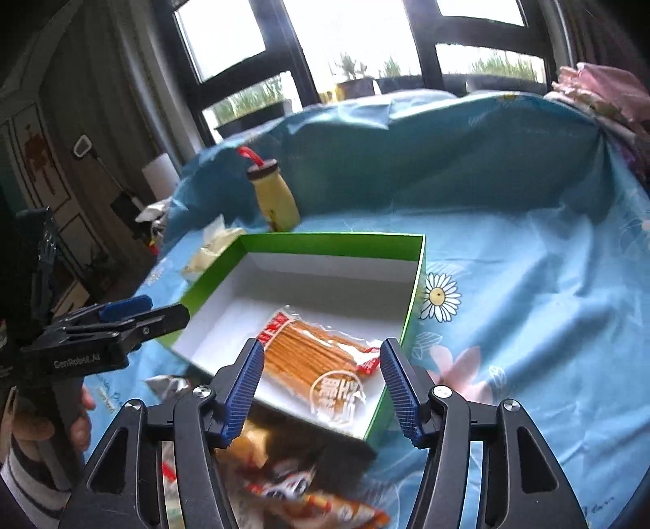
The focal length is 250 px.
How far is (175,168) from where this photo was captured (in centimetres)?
107.1

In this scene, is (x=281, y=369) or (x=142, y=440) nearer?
(x=142, y=440)

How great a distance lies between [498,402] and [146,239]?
157.9 cm

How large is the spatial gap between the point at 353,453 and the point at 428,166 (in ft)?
1.49

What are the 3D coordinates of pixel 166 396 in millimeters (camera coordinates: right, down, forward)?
(-161, 122, 202)

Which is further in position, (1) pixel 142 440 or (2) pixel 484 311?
(2) pixel 484 311

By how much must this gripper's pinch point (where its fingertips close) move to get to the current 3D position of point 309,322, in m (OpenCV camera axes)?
(-0.017, 0.016, 0.166)

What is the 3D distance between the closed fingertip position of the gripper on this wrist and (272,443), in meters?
0.09

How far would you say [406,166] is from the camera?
417 millimetres

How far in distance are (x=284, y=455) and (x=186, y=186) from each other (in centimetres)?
81.4

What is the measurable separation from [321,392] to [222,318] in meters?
0.21

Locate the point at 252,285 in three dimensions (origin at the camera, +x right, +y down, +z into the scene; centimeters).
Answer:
(-11.0, 1.0, 38.3)

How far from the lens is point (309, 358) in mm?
237

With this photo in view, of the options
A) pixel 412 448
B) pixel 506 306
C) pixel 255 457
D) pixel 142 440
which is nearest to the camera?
pixel 142 440

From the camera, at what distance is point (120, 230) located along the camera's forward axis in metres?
1.63

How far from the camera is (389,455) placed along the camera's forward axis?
160 mm

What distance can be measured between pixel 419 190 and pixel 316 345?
1.091ft

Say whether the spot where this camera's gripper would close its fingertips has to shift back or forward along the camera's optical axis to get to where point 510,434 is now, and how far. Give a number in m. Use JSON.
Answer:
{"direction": "back", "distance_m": 0.081}

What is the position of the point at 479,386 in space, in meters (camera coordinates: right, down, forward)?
(0.136, 0.093, 0.171)

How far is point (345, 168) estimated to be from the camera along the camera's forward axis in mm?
469

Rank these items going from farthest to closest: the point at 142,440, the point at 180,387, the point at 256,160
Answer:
the point at 256,160, the point at 180,387, the point at 142,440

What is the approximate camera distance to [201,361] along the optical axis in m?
0.29

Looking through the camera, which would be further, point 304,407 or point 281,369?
point 281,369

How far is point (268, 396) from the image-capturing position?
0.23 m

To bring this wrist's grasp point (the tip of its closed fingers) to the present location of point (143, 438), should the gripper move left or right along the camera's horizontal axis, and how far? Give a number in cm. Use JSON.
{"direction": "left", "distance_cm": 5.8}

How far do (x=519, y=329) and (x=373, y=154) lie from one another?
0.39 meters

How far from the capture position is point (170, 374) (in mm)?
290
